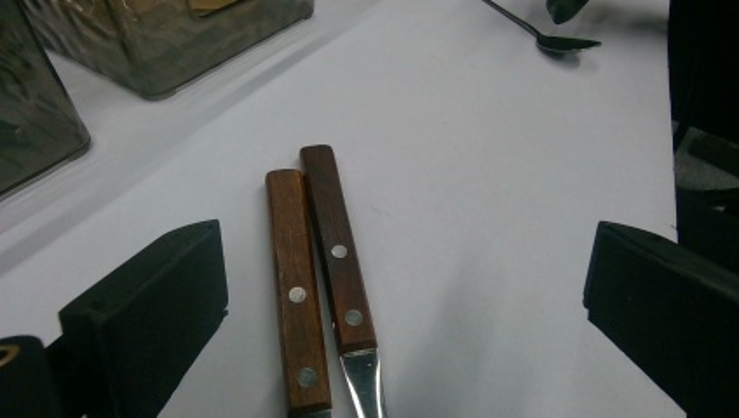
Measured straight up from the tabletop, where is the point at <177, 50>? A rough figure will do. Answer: 2 centimeters
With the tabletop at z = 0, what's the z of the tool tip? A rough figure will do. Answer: 4 centimeters
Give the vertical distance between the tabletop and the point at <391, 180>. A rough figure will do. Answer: 0 centimeters
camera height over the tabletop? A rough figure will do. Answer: 13 centimeters
